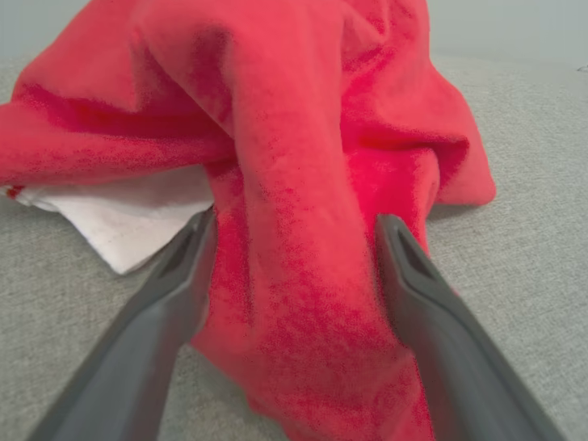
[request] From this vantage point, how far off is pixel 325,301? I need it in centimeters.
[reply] ~8.5 centimeters.
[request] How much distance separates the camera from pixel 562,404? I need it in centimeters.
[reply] ~14.5 centimeters.
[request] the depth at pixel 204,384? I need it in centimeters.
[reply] ~12.1 centimeters.
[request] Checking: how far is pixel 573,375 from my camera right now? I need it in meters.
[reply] ~0.153 meters.
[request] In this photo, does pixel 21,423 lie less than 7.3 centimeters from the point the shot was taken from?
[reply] No.
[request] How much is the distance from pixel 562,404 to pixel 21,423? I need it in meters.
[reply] ~0.175 meters.
